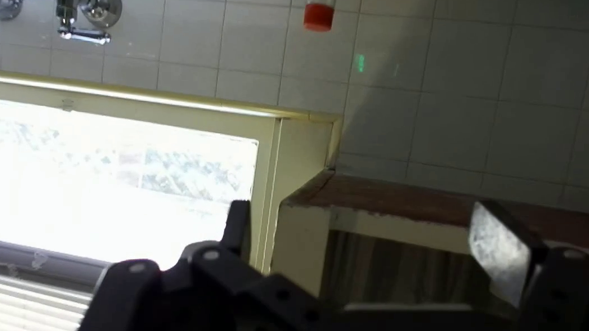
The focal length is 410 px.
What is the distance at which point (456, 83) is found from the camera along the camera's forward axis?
62.7 cm

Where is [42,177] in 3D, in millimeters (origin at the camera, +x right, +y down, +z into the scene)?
(-515, 25, 825)

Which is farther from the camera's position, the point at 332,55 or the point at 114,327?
the point at 332,55

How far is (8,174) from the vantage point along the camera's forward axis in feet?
2.76

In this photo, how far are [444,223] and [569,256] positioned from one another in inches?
9.92

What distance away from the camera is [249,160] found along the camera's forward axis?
0.73 metres

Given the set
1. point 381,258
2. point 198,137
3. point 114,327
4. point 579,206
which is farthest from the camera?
point 198,137

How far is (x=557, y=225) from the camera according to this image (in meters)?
0.47

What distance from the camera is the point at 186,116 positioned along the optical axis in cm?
71.7

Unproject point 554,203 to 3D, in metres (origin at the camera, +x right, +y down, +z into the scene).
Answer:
(0.377, 0.056, 0.611)

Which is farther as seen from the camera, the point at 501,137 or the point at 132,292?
the point at 501,137

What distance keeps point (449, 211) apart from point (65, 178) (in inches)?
28.63

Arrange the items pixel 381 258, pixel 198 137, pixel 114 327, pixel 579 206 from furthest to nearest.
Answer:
pixel 198 137 > pixel 579 206 > pixel 381 258 > pixel 114 327

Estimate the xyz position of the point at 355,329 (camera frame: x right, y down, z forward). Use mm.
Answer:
(12, 31, 78)

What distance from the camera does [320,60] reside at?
2.182ft

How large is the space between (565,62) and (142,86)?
26.51 inches

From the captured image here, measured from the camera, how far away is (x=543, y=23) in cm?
60.2

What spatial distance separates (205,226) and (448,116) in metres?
0.46

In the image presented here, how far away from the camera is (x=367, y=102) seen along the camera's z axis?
0.65 metres

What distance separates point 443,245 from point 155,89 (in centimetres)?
56.9

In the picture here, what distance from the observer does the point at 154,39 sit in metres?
0.72

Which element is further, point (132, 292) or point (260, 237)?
point (260, 237)

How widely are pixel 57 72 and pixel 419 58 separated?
652mm
